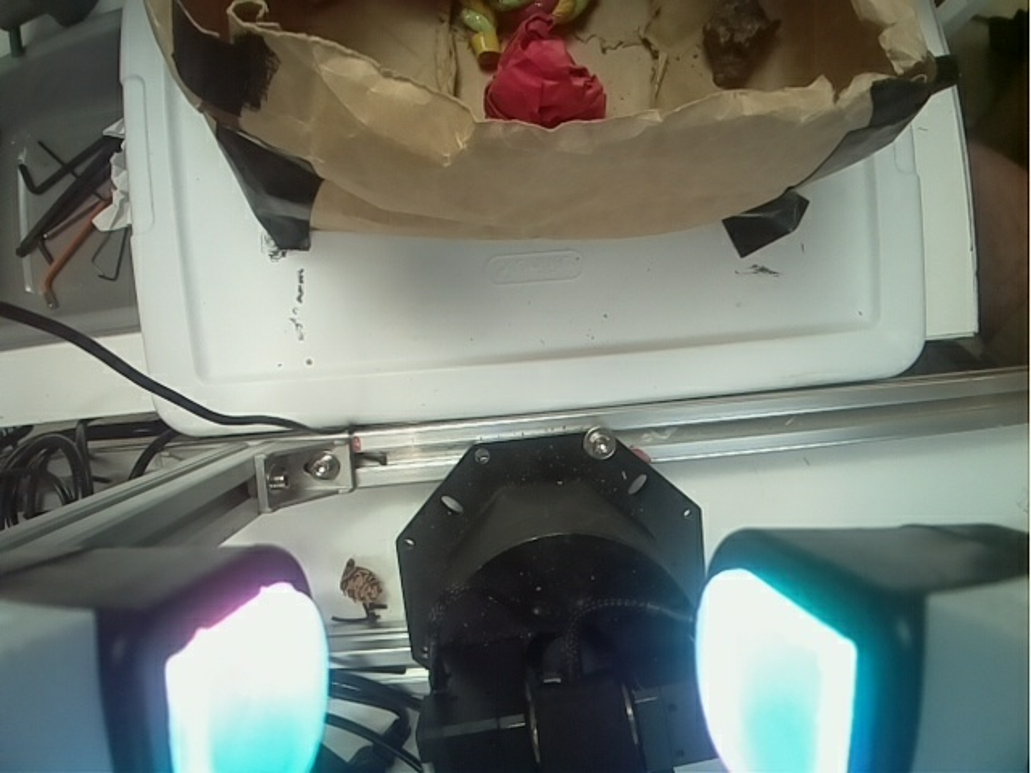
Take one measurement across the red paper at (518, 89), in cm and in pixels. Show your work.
Actual span ≈ 4.4 cm
Endpoints: (485, 109), (572, 59)
Span in the image = √((572 - 485)² + (109 - 59)²) = 100 px
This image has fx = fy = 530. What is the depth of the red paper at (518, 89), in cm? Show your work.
Depth = focal length × actual span / span in the image = 530 × 4.4 / 100 = 23.3 cm
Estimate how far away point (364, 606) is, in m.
0.30
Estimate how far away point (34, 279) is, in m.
0.32
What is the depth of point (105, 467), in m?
0.32
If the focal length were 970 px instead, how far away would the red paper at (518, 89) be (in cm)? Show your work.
Depth = focal length × actual span / span in the image = 970 × 4.4 / 100 = 42.7 cm
